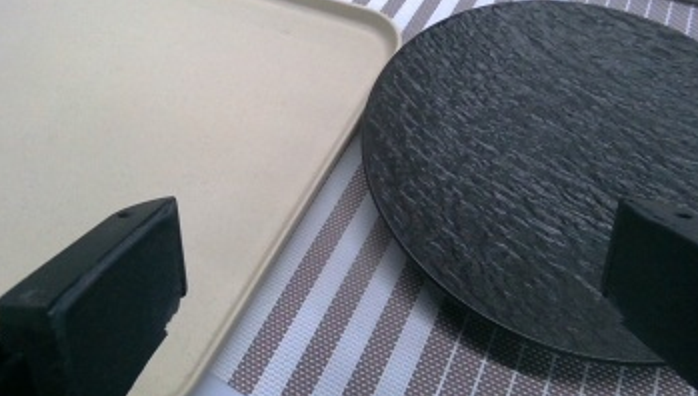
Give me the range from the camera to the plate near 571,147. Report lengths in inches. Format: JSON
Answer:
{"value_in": 8.8}
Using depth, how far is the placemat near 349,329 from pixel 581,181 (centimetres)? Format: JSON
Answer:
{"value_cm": 13.5}
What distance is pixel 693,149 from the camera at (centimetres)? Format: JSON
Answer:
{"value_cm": 21.7}
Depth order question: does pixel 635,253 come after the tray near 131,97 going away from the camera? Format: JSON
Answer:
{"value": false}
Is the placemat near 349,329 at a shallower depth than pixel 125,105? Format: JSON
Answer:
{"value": true}
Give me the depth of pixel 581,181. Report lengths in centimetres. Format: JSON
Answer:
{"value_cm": 21.5}
